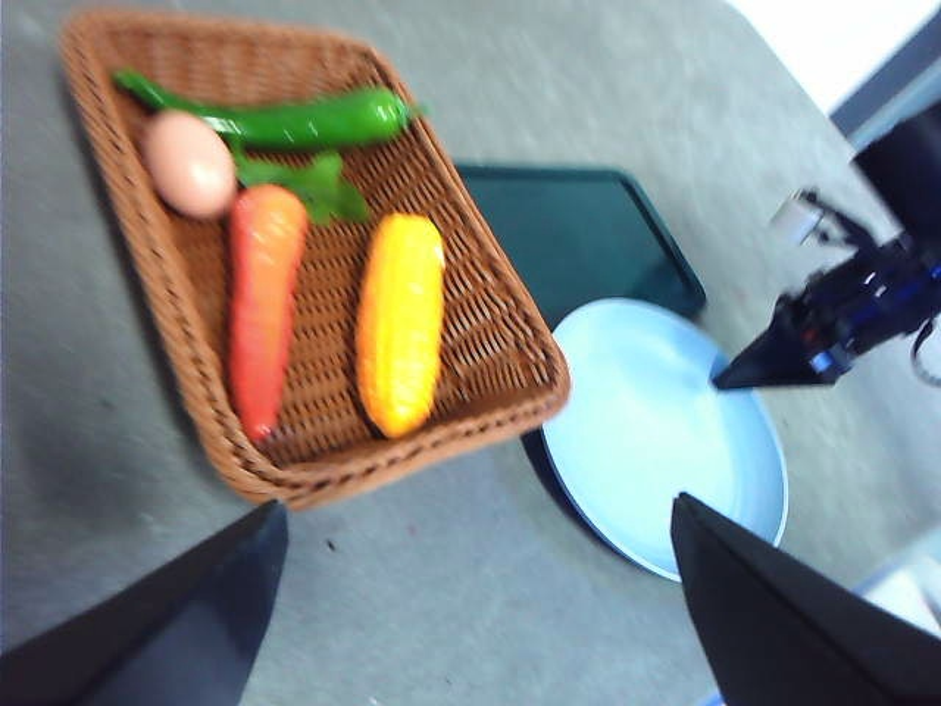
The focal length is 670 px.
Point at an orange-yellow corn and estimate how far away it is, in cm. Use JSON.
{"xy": [399, 324], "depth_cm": 34.8}
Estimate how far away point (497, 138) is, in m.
0.574
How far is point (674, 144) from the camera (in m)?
0.723
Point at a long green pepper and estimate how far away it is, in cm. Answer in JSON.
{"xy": [280, 119], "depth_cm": 40.2}
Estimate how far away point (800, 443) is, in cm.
55.2
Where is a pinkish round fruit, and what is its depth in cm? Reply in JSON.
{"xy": [188, 161], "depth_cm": 34.6}
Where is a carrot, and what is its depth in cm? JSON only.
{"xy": [262, 315], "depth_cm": 32.9}
